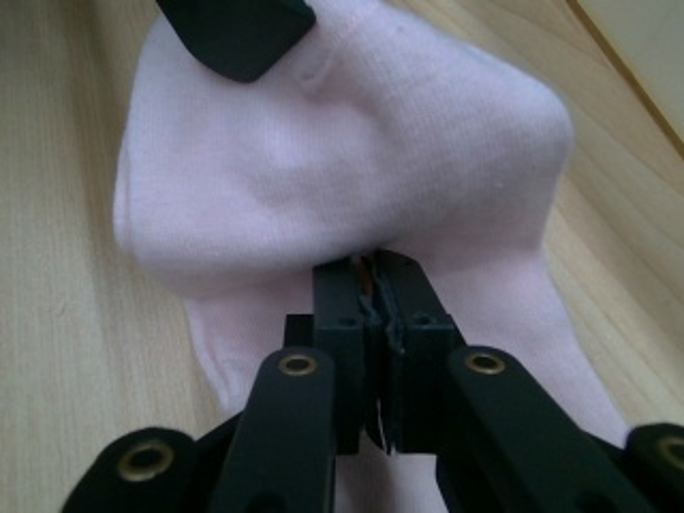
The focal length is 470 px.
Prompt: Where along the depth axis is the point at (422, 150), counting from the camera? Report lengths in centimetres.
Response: approx. 6.8 cm

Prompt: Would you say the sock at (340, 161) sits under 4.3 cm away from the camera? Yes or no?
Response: no

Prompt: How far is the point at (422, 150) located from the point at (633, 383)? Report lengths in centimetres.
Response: approx. 8.7 cm

